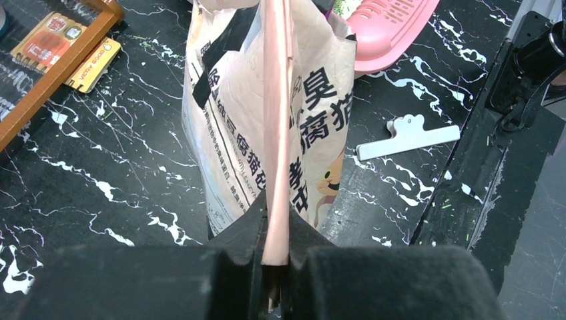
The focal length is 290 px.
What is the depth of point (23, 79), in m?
0.352
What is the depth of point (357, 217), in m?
0.358
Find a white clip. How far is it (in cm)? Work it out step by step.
Location: (411, 138)
Edge pixels: (402, 116), (409, 149)
Size in the image = sqrt((409 - 402)^2 + (149 - 116)^2) = 34 px
Real size ≈ 4.5 cm
Depth = focal length * real size / size in the image = 290 * 4.5 / 34 = 38.4 cm
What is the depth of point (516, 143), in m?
0.405
